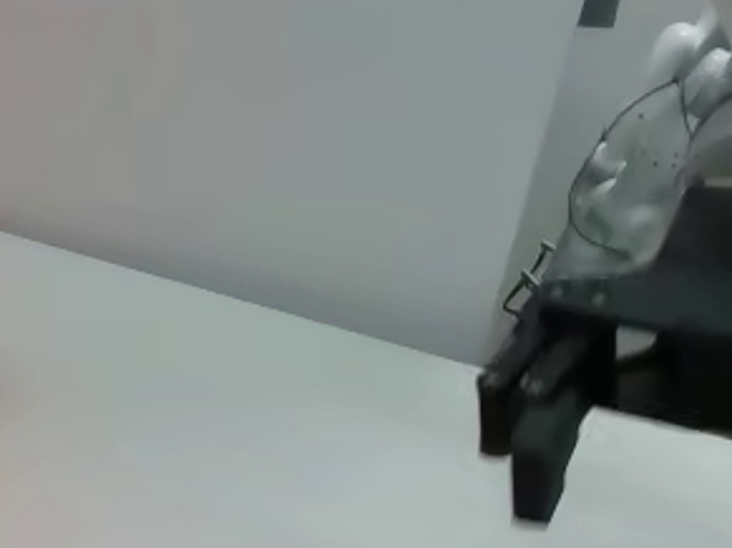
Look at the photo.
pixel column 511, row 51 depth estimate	80 centimeters
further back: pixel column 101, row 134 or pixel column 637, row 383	pixel column 101, row 134
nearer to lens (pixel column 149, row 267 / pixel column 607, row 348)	pixel column 607, row 348
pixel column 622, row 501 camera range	67 centimeters
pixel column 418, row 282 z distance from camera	83 centimeters
